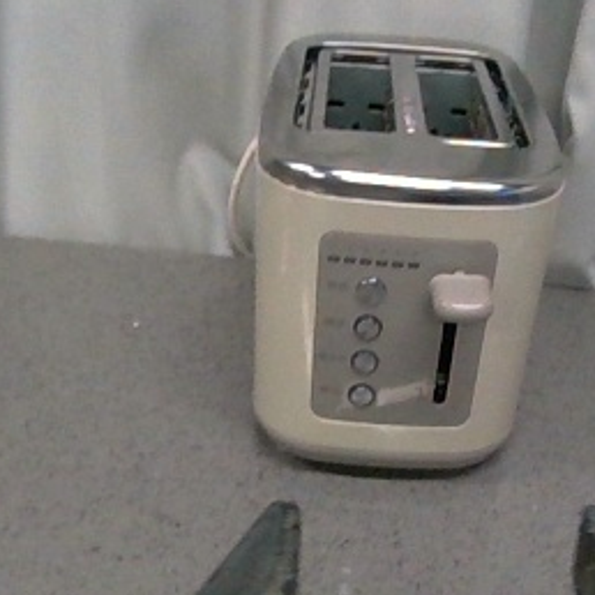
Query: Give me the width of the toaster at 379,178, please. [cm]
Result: I'd say 14.3 centimetres.
